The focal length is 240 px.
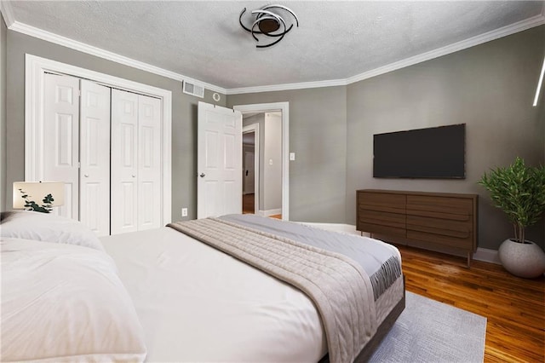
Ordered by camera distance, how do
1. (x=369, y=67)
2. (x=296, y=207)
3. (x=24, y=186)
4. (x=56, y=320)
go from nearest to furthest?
1. (x=56, y=320)
2. (x=24, y=186)
3. (x=369, y=67)
4. (x=296, y=207)

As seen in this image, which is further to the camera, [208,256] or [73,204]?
[73,204]

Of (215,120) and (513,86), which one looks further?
(215,120)

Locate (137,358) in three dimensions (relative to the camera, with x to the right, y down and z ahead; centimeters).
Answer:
(-30, 40, 54)

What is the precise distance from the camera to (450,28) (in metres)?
2.52

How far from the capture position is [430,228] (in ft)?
8.91

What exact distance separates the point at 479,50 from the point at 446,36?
1.38 feet

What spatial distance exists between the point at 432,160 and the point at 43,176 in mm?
4547

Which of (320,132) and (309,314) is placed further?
(320,132)

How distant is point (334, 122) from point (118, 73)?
3.18 metres

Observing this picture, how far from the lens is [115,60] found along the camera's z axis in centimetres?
313

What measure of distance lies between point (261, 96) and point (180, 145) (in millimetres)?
1612

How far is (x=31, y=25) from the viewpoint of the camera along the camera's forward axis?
2.51 meters

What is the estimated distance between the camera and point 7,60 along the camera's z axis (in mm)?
2455

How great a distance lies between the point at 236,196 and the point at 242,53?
228cm

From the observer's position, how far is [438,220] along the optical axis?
265 centimetres

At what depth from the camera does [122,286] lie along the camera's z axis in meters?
0.69

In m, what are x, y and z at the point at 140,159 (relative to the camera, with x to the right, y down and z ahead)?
(-1.85, -0.30, 3.39)

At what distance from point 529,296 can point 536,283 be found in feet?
1.22

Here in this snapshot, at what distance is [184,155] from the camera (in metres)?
3.86

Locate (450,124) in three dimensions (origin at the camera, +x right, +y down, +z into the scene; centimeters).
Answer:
(215, -68, 292)

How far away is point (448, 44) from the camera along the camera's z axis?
9.34 ft

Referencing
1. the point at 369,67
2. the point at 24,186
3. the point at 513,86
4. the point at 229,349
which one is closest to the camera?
the point at 229,349
